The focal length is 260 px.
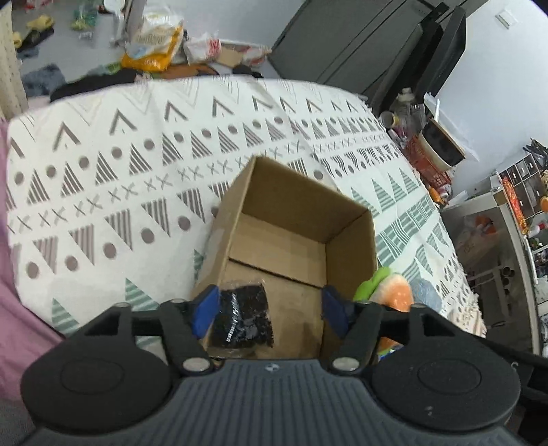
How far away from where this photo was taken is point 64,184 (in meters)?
0.216

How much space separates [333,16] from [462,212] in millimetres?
1202

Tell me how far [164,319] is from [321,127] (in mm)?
494

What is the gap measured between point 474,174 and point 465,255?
348 millimetres

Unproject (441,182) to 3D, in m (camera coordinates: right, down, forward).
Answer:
(0.539, -0.147, 0.669)

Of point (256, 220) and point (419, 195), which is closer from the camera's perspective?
point (256, 220)

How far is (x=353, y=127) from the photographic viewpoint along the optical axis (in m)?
0.552

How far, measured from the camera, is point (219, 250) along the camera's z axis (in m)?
0.200

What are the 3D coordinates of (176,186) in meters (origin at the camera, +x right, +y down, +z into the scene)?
(-0.113, -0.050, 0.289)

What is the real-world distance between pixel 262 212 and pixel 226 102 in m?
0.212

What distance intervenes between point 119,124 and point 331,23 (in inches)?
53.70

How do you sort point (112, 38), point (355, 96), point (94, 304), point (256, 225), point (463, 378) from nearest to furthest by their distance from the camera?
1. point (463, 378)
2. point (94, 304)
3. point (256, 225)
4. point (355, 96)
5. point (112, 38)

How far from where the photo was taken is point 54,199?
8.04 inches

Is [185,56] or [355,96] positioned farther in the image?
[185,56]

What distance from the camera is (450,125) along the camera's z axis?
65.7 cm

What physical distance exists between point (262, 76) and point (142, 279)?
129.2 cm

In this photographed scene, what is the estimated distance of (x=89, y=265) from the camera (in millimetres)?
203

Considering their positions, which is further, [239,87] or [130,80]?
[130,80]

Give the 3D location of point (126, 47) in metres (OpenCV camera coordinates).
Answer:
(-0.670, -0.838, 0.815)

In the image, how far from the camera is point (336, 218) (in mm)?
302

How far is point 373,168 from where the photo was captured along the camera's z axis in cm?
51.5

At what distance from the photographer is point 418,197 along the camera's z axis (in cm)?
58.1

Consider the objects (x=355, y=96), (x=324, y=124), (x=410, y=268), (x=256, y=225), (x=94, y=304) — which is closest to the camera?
(x=94, y=304)
